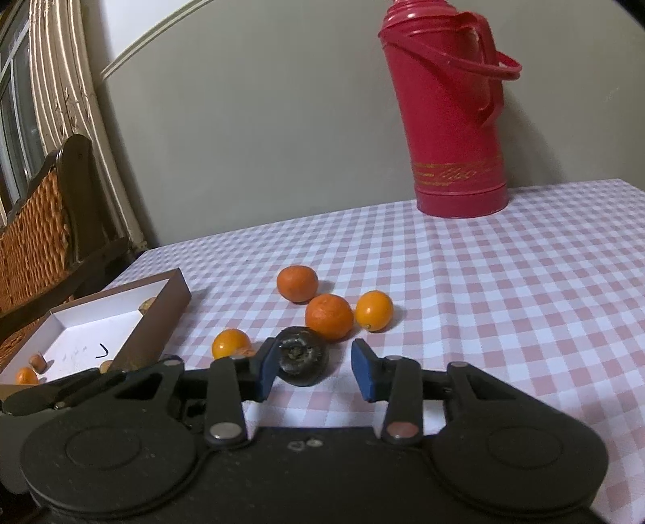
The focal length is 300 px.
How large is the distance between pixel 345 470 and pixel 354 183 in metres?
0.55

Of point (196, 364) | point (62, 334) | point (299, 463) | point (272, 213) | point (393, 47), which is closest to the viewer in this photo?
point (299, 463)

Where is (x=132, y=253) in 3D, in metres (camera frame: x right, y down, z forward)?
(-0.504, -0.056, 0.720)

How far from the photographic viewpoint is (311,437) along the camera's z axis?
0.184 ft

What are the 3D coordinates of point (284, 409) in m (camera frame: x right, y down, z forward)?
(-0.021, 0.092, 0.188)

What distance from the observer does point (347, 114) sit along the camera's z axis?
0.49 m

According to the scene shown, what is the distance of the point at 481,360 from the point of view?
173 mm

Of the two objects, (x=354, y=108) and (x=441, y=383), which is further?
(x=354, y=108)

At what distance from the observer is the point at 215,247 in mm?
552

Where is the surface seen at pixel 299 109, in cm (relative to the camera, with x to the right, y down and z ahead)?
(-3.0, -30.7, 50.5)

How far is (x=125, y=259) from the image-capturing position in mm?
703

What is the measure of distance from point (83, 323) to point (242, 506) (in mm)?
530

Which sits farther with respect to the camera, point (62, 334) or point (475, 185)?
point (62, 334)

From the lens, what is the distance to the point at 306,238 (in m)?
0.47

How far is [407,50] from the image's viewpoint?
29.3 centimetres

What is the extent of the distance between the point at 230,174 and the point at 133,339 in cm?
46.1

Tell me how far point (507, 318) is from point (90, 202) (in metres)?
0.89

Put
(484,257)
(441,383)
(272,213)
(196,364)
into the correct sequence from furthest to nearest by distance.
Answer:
(272,213) → (484,257) → (196,364) → (441,383)

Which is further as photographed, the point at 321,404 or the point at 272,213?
the point at 272,213

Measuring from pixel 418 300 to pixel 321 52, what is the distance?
46.9 centimetres

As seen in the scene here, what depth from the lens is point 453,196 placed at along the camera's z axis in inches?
14.66

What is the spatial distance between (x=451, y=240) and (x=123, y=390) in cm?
34.9

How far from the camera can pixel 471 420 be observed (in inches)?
2.19
